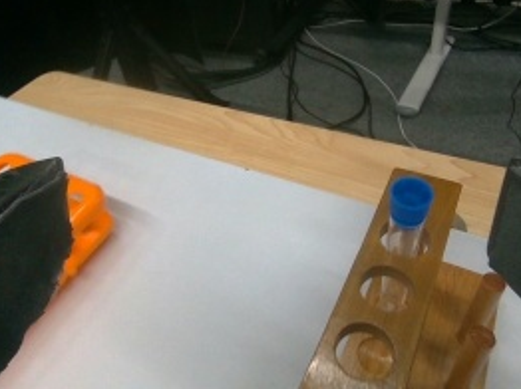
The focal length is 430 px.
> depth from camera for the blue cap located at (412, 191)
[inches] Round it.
~7 inches.
